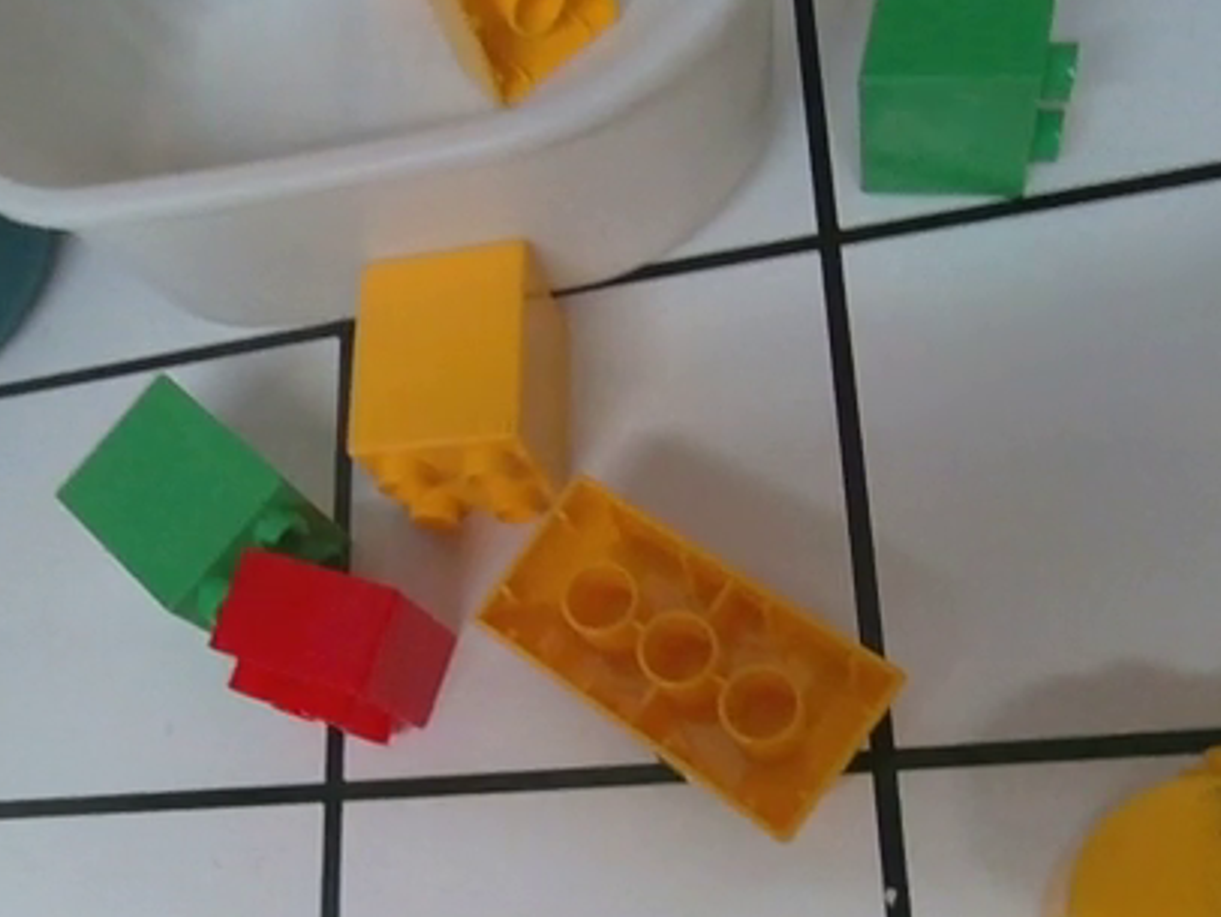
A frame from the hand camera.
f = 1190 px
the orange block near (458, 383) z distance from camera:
21 cm
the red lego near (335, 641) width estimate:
3 cm
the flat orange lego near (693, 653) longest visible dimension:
6 cm
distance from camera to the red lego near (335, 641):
20 cm
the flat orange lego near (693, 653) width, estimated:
3 cm
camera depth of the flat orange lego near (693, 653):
19 cm
